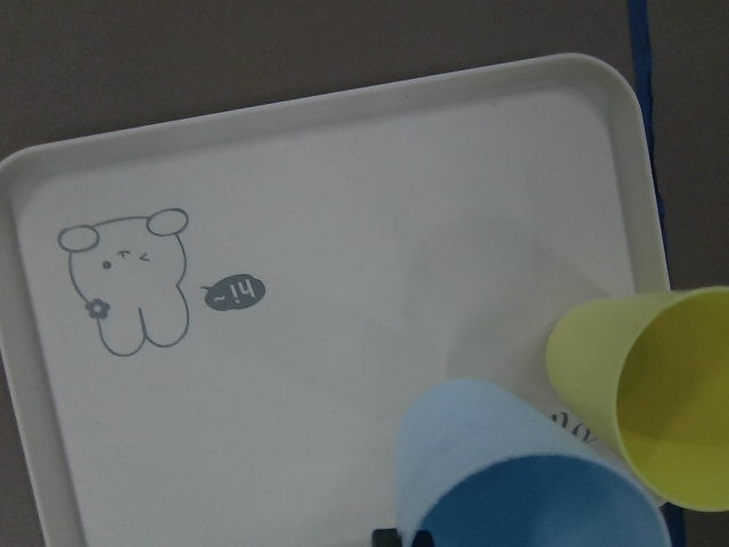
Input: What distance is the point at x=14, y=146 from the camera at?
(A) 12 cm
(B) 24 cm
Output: B
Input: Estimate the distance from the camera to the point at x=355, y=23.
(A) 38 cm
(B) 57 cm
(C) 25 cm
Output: C
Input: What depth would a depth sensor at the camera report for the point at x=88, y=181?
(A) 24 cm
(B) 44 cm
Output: A
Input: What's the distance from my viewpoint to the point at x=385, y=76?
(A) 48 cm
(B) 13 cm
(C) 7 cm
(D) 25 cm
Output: D
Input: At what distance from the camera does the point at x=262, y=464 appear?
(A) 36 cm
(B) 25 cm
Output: B
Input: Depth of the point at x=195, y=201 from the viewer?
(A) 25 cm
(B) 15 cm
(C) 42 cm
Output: A
